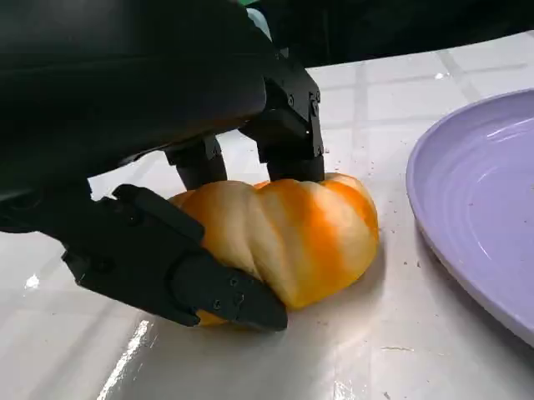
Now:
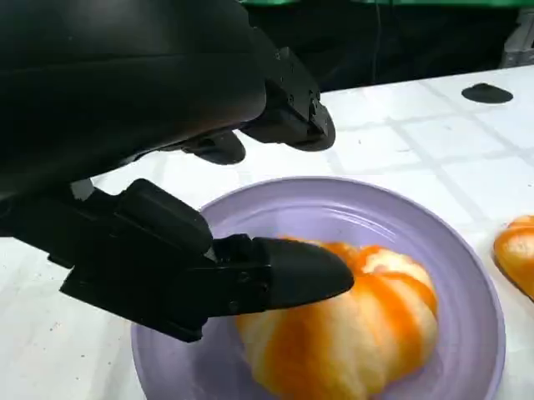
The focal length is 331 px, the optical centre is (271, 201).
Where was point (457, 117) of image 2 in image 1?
out of view
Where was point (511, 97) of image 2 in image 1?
out of view
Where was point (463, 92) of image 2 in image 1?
out of view
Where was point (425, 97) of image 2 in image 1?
out of view
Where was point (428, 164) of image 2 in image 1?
out of view
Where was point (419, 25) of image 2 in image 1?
out of view
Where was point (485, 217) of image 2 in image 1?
out of view
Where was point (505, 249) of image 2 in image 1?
out of view
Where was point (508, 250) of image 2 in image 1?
out of view
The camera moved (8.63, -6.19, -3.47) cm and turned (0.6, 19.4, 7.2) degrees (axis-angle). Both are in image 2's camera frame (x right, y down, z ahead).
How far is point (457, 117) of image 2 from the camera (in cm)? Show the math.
Same point in image 1: out of view, so can't triangulate
Depth ≈ 38.7 cm
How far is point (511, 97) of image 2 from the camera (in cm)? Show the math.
Same point in image 1: out of view, so can't triangulate
Depth ≈ 41.6 cm
